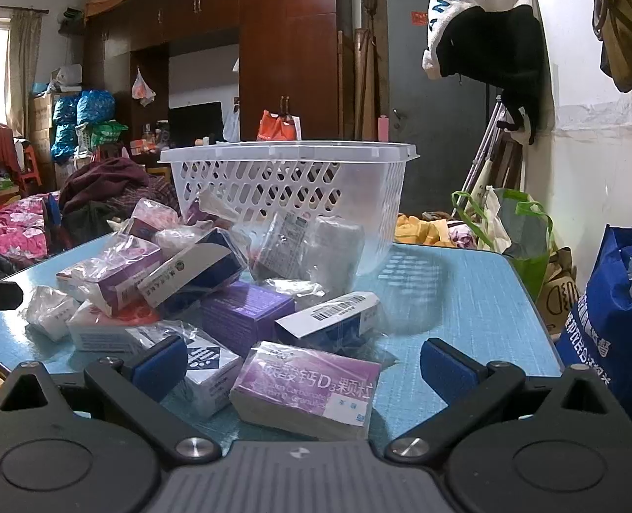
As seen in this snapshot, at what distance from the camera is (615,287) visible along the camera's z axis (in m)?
0.422

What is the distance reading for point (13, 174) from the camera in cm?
233.0

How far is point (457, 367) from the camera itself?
0.099 metres

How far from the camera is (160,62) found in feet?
9.792

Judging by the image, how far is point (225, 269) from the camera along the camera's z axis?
0.744 feet

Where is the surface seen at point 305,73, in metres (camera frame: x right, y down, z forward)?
(-0.071, -1.290, 2.362)

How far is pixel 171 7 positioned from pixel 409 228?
2783mm

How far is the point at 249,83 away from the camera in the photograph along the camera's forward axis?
2500 mm

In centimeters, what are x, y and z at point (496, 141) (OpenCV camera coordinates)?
(92.2, -58.0, 164.4)

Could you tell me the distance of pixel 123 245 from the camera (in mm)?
251

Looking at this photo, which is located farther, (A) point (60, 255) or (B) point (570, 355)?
(B) point (570, 355)

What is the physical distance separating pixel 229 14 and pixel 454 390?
9.911 ft

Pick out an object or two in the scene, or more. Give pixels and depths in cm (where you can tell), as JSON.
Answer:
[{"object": "blue shopping bag", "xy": [628, 313]}, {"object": "purple-and-white box", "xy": [309, 387], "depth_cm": 15.8}, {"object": "basket", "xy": [289, 181], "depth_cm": 33.5}, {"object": "green-handled bag", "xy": [515, 230], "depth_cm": 79.4}]

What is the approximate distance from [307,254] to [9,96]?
13.058 feet

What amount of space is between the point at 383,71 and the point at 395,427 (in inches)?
112.80

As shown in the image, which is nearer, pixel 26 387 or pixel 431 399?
pixel 26 387

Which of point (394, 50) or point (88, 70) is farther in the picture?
point (88, 70)

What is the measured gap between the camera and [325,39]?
2.236 meters
